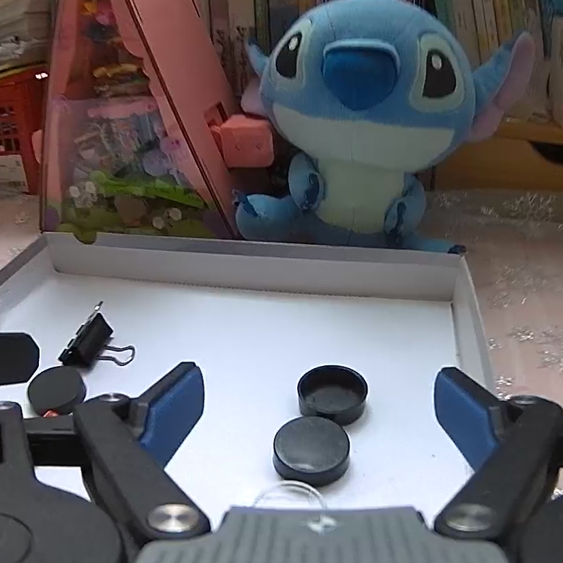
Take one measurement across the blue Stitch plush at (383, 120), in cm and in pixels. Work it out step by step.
True size ~ 18.8 cm
Edges: (248, 112), (495, 128)
Apparent size = sqrt((495 - 248)**2 + (128 - 112)**2) = 248 px
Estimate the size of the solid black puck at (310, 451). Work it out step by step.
True size ~ 3.2 cm
Edges: (273, 451), (349, 451)
Apparent size = 349 - 273 = 76 px
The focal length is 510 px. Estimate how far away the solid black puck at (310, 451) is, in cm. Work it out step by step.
Distance from the camera = focal length * true size / apparent size = 510 * 3.2 / 76 = 21.5 cm
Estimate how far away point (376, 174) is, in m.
0.331
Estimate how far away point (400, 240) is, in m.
0.337
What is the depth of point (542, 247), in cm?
37.1
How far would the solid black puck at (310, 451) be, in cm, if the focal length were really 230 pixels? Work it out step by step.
Distance from the camera = focal length * true size / apparent size = 230 * 3.2 / 76 = 9.7 cm
